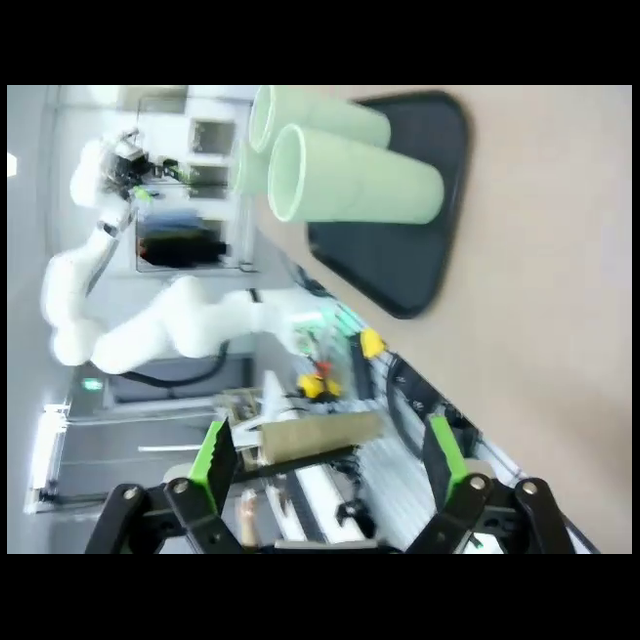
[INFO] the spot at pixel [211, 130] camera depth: 3.4 metres.
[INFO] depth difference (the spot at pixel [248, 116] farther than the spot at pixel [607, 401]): 3.3 metres.
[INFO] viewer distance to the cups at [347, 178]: 0.3 metres.
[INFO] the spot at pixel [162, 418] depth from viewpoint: 3.5 metres.
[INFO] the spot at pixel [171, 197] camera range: 3.6 metres.
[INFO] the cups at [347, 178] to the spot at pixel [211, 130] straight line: 4.0 metres.
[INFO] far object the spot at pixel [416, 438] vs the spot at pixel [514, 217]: The spot at pixel [416, 438].
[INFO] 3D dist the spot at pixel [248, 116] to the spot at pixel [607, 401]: 4.3 metres.
